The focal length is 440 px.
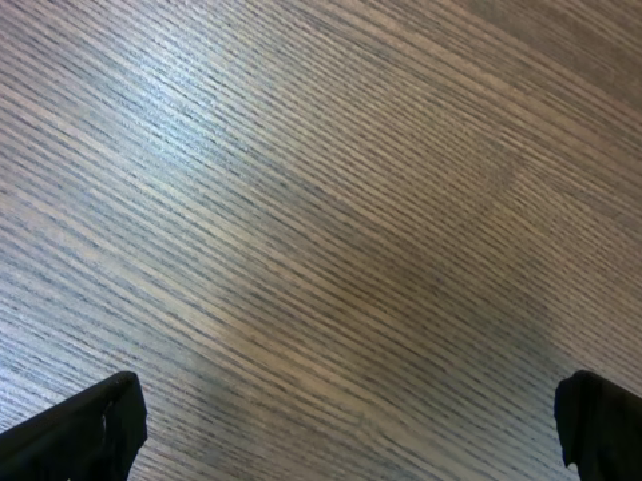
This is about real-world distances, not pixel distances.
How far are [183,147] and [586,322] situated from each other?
139 mm

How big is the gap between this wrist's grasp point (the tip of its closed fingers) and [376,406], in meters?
0.044

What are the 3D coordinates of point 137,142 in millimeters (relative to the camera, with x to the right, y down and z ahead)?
(-54, -29, 132)

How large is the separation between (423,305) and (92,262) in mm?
99

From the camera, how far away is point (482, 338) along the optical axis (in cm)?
13.4

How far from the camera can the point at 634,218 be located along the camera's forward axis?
134 mm

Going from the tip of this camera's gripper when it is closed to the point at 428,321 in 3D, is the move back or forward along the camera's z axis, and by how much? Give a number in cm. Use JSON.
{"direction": "forward", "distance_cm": 3.9}

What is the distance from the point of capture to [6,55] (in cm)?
13.2

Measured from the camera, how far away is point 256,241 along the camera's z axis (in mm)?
133

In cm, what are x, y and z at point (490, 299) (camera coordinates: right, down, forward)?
(5.4, 1.9, 13.4)

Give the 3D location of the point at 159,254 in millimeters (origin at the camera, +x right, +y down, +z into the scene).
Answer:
(-47, 4, 133)

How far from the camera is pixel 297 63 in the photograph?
0.435ft

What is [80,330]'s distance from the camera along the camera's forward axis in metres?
0.133

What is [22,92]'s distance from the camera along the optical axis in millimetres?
132

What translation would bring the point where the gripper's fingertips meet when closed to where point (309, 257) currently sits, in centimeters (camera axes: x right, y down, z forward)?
(-1.1, -2.9, 3.9)

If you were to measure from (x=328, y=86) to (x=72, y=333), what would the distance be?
0.105 meters

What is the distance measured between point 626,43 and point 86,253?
0.182 m

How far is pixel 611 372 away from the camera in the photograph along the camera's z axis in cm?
13.5

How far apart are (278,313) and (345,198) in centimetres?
4.0

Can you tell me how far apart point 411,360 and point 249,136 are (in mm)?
85

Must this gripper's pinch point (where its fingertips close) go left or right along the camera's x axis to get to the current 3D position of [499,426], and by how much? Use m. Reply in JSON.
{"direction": "right", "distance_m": 0.050}

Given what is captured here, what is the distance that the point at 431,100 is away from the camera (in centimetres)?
13.3
